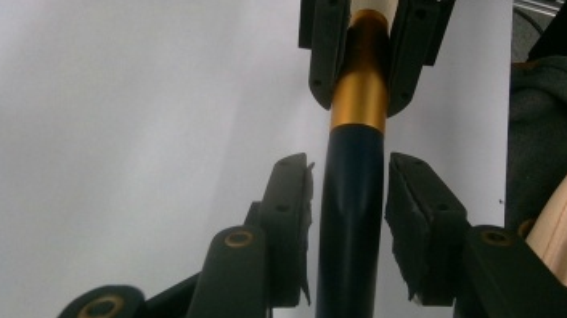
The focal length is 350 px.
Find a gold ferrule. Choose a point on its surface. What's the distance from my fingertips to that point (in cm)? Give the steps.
Where the fingertips would meet: pixel (345, 184), depth: about 11.4 cm
Gold ferrule: pixel (360, 90), depth: about 9.3 cm
Ahead = object depth - fingertip depth = 9.3 - 11.4 = -2.1 cm
Right of the fingertips: about 0.2 cm
Down from the fingertips: about -2.6 cm
Straight-line distance = sqrt(ahead^2 + right^2 + down^2) = sqrt((-2.1)^2 + 0.2^2 + (-2.6)^2) = 3.3 cm
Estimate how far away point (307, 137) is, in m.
0.173
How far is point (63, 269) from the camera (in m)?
0.138
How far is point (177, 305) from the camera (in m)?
0.064
